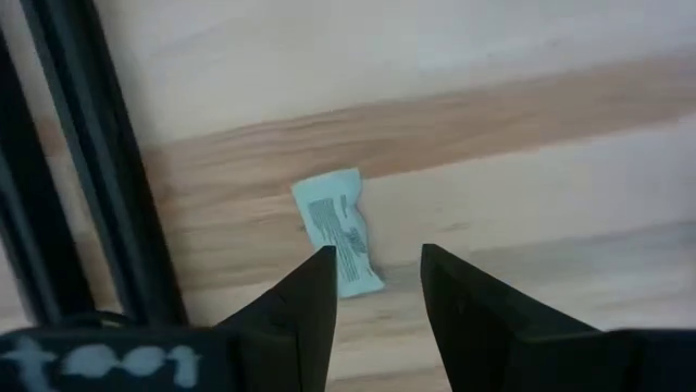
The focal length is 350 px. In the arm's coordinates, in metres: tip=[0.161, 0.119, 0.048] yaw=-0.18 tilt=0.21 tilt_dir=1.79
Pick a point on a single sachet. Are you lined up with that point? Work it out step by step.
Single sachet: at (339, 231)
Going straight down, the gripper lands at: (382, 220)
Error right in the image ≈ -0.021 m
Error up in the image ≈ -0.006 m
Image right, in the arm's axes = (cos(yaw), sin(yaw)) = (cos(-0.18), sin(-0.18)) = (0.984, -0.179)
Image up, in the arm's axes = (-sin(yaw), cos(yaw)) = (0.179, 0.984)
Move = error right × image right + error up × image up = -0.021 × (0.984, -0.179) + (-0.006) × (0.179, 0.984) = (-0.022, -0.002) m
Goal = tip + move = (0.161, 0.119) + (-0.022, -0.002) = (0.139, 0.117) m
Length of the move = √((-0.022)² + (-0.002)²) = 0.022 m
Lined up (within 0.02 m)? 0.022 ≥ 0.02, so no
